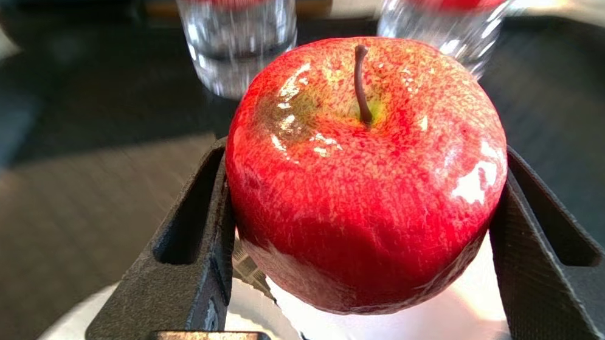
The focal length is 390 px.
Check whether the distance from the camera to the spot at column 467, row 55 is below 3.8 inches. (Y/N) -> N
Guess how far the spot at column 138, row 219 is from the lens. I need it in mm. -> It's roughly 207 millimetres from the lens.
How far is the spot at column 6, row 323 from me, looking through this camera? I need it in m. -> 0.173 metres from the camera.
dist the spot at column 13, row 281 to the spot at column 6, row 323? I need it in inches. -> Best guess: 0.8 inches.
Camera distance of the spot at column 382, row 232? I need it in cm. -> 7.2 centimetres from the camera.
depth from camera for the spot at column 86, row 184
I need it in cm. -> About 22.0 centimetres from the camera.
